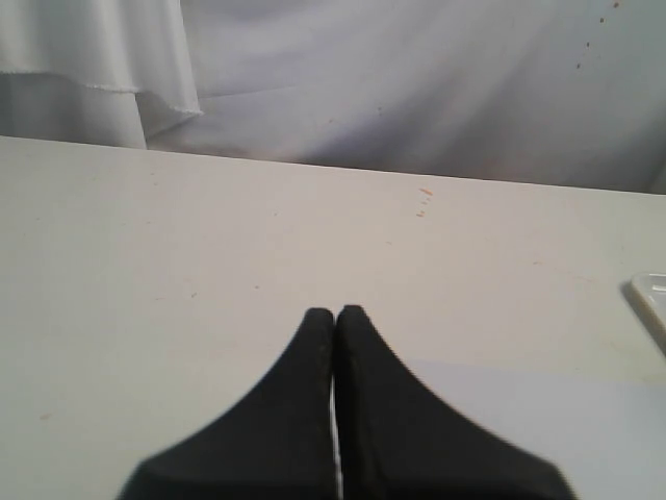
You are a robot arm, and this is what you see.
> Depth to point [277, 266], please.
0.483 m.
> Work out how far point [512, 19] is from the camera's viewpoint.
0.704 m.
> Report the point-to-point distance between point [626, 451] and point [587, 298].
0.165 m.
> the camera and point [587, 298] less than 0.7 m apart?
Yes.
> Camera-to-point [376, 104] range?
0.769 m.
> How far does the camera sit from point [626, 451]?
0.327 m.
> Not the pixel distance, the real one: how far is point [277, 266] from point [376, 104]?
0.380 m.
